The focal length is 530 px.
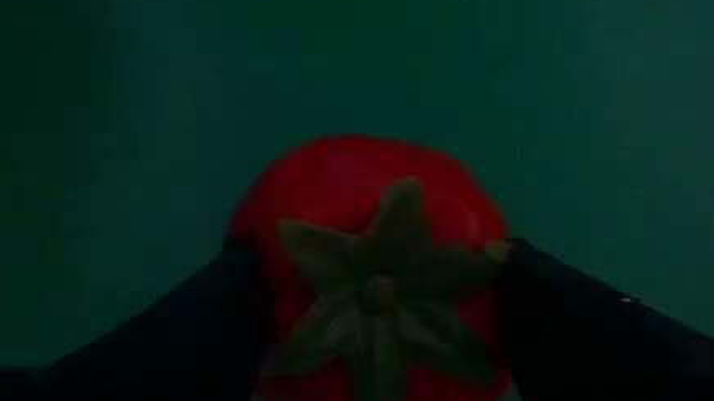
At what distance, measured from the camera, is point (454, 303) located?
0.100 meters

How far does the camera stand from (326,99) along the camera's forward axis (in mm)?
190

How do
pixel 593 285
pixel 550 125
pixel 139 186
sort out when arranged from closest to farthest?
pixel 593 285 < pixel 139 186 < pixel 550 125

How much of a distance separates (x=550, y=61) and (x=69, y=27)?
0.177 meters

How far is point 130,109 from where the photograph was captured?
0.591 ft

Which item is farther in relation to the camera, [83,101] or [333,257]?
[83,101]

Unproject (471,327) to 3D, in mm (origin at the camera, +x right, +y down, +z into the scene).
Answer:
(21, 23, 101)

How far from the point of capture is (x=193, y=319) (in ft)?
0.230

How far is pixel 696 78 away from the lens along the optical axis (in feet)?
0.696

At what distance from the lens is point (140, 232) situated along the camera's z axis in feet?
0.573

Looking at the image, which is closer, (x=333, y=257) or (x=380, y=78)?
(x=333, y=257)

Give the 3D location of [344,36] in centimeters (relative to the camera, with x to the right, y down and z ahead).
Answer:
(-0.5, -6.1, 19.5)

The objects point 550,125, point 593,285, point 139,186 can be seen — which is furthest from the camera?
point 550,125

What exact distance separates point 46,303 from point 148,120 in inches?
2.65

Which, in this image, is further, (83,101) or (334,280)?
(83,101)

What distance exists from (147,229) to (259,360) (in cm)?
9.7

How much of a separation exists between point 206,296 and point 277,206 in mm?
28

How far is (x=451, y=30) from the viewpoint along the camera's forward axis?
0.201 m

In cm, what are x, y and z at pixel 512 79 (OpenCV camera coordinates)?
(5.8, -4.6, 20.2)

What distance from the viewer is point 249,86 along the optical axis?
0.187m

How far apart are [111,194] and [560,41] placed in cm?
17.4

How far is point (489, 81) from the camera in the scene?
20.0 centimetres

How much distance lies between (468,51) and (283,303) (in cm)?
13.9
